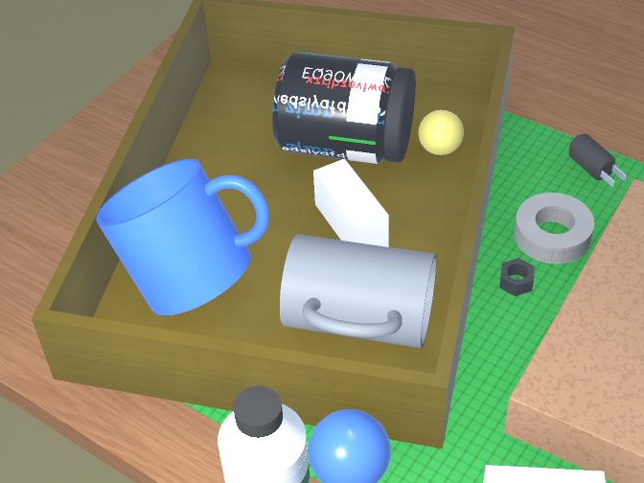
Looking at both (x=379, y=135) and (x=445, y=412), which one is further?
(x=379, y=135)

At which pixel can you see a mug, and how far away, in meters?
[180,235], 0.823 meters

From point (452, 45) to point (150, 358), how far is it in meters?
0.42

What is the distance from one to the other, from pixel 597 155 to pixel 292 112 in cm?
26.3

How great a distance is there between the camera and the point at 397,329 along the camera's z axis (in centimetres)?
80.0

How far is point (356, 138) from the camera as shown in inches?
37.37

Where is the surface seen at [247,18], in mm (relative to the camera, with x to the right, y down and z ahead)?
(-70, -210, 1059)

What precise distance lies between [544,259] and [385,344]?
0.510 ft

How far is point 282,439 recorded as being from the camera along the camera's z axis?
702mm

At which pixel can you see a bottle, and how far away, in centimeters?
(263, 441), 69.7 centimeters

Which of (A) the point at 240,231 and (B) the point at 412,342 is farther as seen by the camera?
(A) the point at 240,231

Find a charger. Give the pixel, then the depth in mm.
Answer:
(594, 158), 967 mm

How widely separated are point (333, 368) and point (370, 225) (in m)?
0.17

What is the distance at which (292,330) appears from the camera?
878 mm

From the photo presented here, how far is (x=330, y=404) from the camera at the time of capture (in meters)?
0.80

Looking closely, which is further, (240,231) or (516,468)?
(240,231)

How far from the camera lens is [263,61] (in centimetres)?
109.4

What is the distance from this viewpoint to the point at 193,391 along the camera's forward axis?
825mm

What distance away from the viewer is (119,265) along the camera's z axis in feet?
3.05

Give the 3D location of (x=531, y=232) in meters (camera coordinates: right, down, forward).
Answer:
(0.170, -0.007, 0.917)
